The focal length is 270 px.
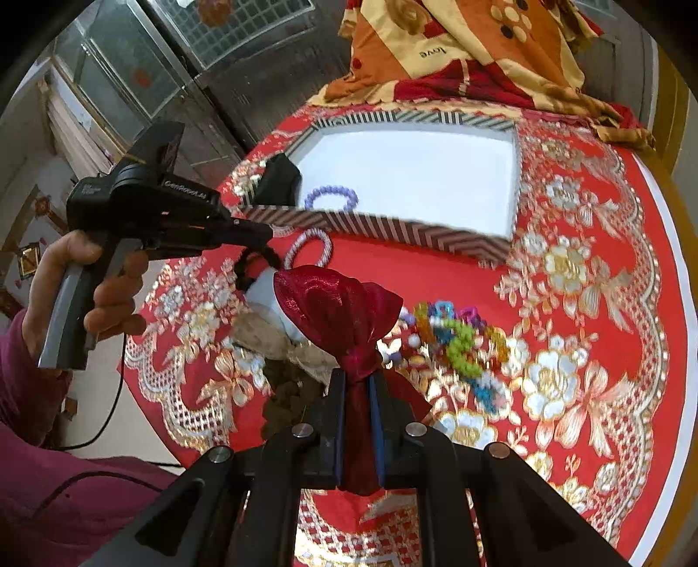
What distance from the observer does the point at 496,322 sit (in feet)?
0.624

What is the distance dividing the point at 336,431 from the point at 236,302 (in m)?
0.251

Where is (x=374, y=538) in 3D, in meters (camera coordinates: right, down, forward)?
(0.017, 0.169, 0.144)

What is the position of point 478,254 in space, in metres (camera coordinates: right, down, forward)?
(0.110, -0.048, 0.211)

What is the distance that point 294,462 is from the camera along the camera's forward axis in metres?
0.066

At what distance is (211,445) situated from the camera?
8.62 inches

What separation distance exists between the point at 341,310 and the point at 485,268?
15.4cm

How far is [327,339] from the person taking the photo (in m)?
0.126

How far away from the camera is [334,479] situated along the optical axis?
0.213ft

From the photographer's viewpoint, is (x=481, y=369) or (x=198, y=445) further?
(x=198, y=445)

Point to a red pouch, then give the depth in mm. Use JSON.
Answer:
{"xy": [338, 305], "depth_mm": 127}

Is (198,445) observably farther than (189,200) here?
Yes

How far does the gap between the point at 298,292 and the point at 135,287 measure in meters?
0.138

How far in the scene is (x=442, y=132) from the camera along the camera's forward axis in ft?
1.037

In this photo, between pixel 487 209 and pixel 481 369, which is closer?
pixel 481 369

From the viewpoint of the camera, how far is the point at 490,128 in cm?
27.0

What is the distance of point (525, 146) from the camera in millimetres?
265

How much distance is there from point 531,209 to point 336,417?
27.5 centimetres
